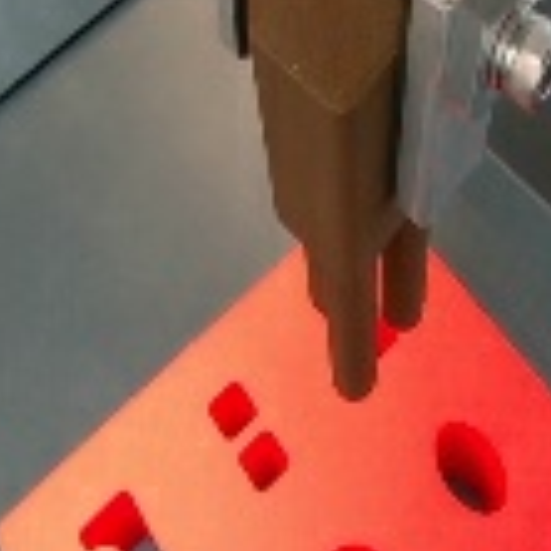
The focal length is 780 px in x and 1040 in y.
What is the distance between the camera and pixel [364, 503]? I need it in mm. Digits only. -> 346
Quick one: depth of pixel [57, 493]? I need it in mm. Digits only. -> 360
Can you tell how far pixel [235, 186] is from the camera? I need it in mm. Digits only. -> 486
